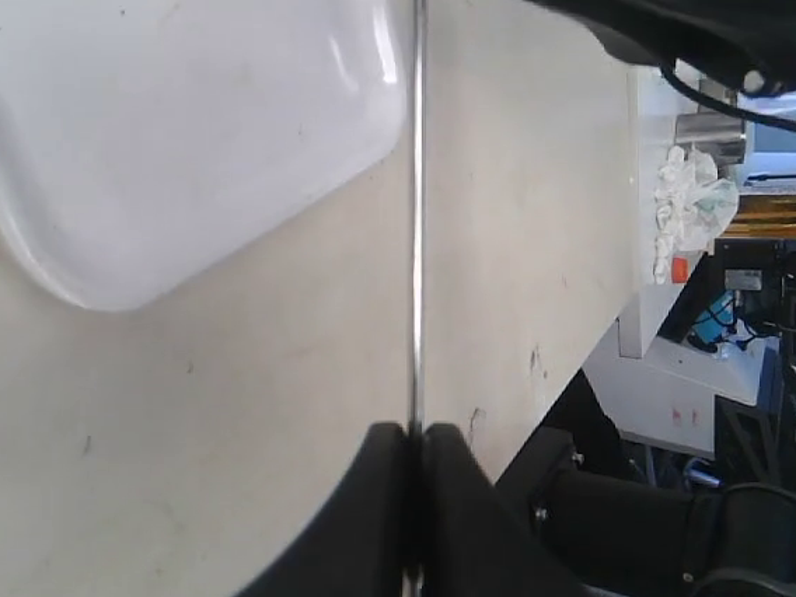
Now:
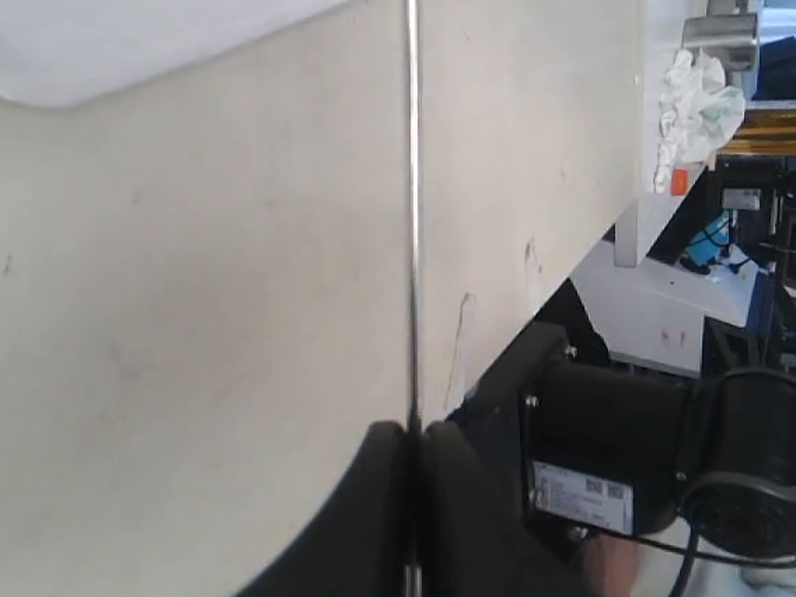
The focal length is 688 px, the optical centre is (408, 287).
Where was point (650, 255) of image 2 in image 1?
[659, 335]
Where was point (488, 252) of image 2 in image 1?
[496, 365]
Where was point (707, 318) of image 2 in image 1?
[717, 397]
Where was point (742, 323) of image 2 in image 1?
[752, 400]
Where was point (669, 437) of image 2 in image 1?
[676, 546]
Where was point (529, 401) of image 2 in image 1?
[539, 513]
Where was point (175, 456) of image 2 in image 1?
[215, 595]
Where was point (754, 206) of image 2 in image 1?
[756, 287]
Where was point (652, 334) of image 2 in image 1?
[663, 414]
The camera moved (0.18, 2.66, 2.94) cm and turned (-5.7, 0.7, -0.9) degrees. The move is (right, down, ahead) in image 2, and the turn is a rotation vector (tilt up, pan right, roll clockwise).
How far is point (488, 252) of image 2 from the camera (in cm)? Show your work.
Same point in image 1: (496, 365)
Lens distortion: small
With the camera's turn undone = (496, 365) rotated by (5.7, -0.7, 0.9) degrees = (486, 297)
Disparity in y = 297 - 252 = 45 px
Pixels from centre = 297 - 287 = 10 px
Depth = (focal length × move down - pixels from centre × move ahead) / disparity = (688 × 2.66 - 10 × 2.94) / 45 = (1830.08 - 29.4) / 45 = 1800.68 / 45 = 40.0 cm
